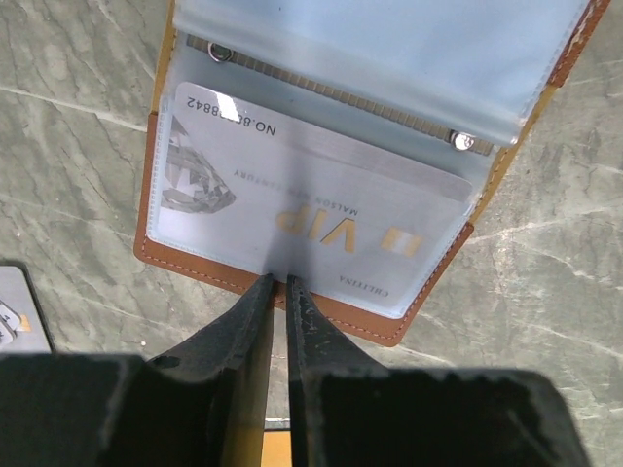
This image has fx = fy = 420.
Which lies at the greater depth: the surface at (101, 259) or the surface at (196, 100)?
a) the surface at (196, 100)
b) the surface at (101, 259)

b

camera to the surface at (356, 39) longer than camera to the surface at (501, 199)?
a) No
b) Yes

a

Which is nearer to the camera, would you say: the surface at (3, 187) or the surface at (228, 47)?
a) the surface at (3, 187)
b) the surface at (228, 47)

b

